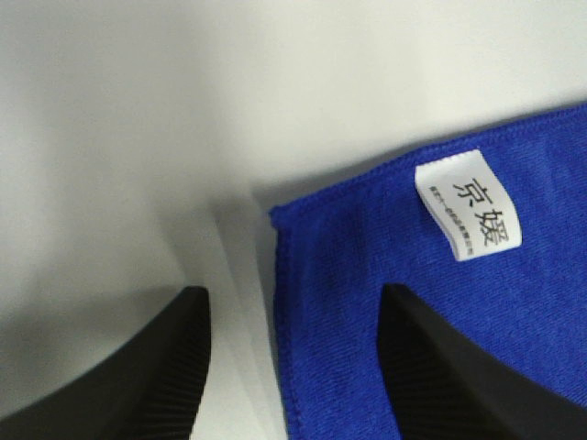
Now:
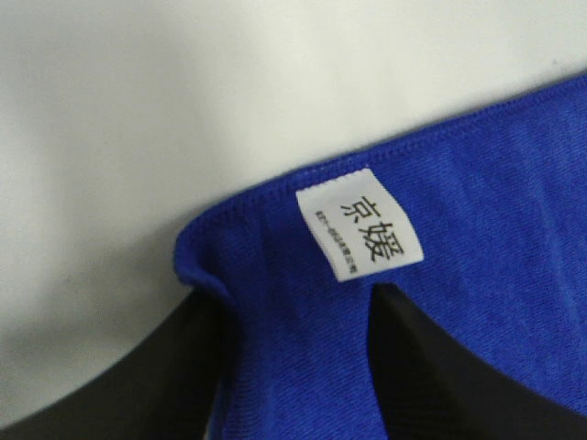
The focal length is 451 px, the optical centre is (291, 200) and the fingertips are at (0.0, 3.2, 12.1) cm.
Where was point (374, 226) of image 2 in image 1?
[488, 213]
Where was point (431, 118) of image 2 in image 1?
[532, 109]
